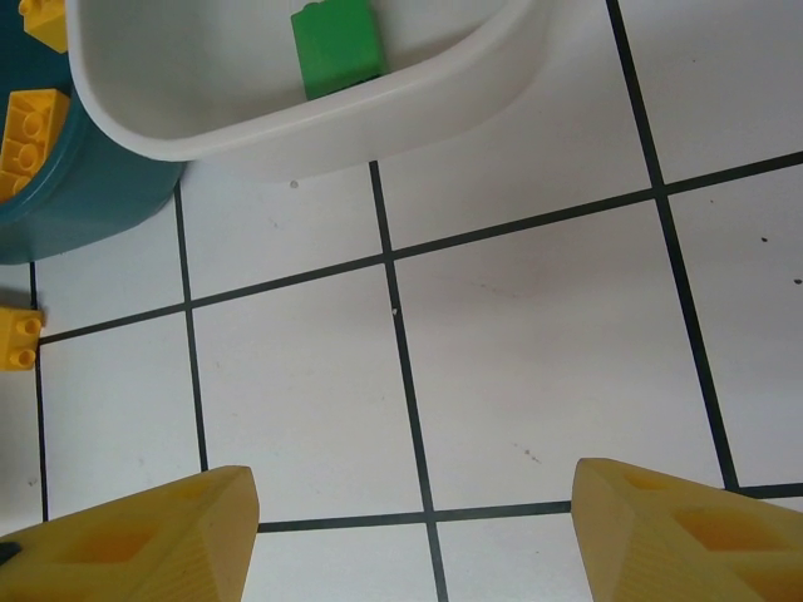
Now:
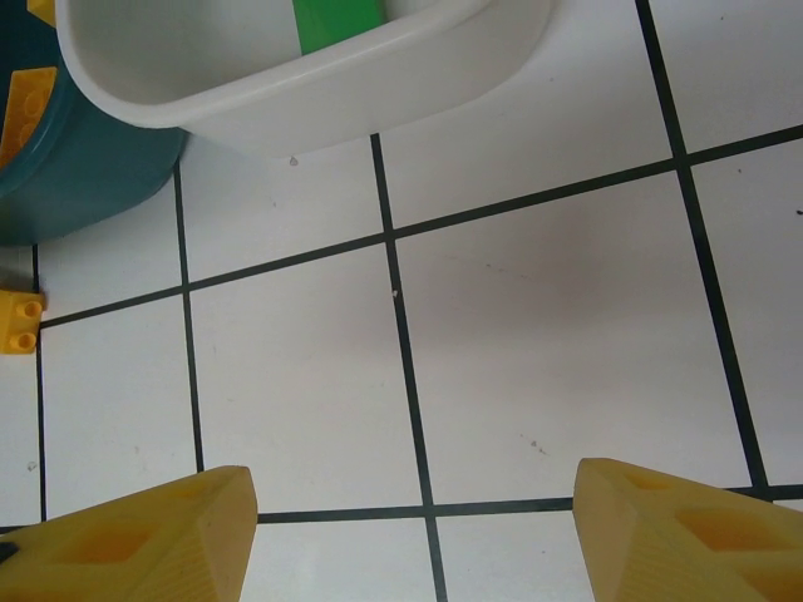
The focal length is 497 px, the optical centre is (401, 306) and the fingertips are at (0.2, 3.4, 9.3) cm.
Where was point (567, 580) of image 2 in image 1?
[559, 579]
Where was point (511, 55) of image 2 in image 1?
[503, 93]
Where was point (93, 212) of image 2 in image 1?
[95, 233]
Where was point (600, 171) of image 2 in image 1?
[584, 199]
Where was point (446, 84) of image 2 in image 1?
[442, 120]
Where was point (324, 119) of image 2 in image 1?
[327, 151]
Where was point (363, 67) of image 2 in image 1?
[368, 111]
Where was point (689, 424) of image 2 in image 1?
[667, 429]
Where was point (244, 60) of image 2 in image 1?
[246, 89]
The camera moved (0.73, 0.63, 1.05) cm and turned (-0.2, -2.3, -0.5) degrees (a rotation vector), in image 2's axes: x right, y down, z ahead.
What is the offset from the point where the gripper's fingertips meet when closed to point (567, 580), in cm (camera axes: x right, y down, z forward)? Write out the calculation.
In image 1: (559, 579)
Lens distortion: small
Without the rotation = (559, 579) rotated by (0.2, 2.3, 0.5) degrees = (579, 582)
Parallax in x = 579 - 567 = 12 px
Pixels from centre = 579 - 401 = 178 px
Depth = (focal length * move right - pixels from centre * move ahead) / parallax = (497 * 0.73 - 178 * 1.05) / 12 = (362.81 - 186.9) / 12 = 175.91 / 12 = 14.7 cm
Right of the camera = (x - centre x) * depth / focal length = (567 - 401) * 14.7 / 497 = 4.9 cm
Down from the camera = (y - centre y) * depth / focal length = (580 - 306) * 14.7 / 497 = 8.1 cm
From the fingertips = (right, down, depth) - fingertips = (4.9, 8.1, 14.7) - (0.2, 3.4, 9.3) = (4.7, 4.7, 5.4) cm
Between the fingers? no
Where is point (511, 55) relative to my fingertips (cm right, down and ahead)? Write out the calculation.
In image 1: (503, 93)
Lens distortion: small
Without the rotation = (503, 93) rotated by (0.2, 2.3, 0.5) degrees = (526, 90)
Parallax in y = 90 - 55 = 35 px
Pixels from centre = 90 - 306 = -216 px
Depth = (focal length * move down - pixels from centre * move ahead) / parallax = (497 * 0.63 - (-216) * 1.05) / 35 = (313.11 - (-226.8)) / 35 = 539.91 / 35 = 15.4 cm
Right of the camera = (x - centre x) * depth / focal length = (511 - 401) * 15.4 / 497 = 3.4 cm
Down from the camera = (y - centre y) * depth / focal length = (55 - 306) * 15.4 / 497 = -7.8 cm
From the fingertips = (right, down, depth) - fingertips = (3.4, -7.8, 15.4) - (0.2, 3.4, 9.3) = (3.2, -11.2, 6.1) cm
Between the fingers? no
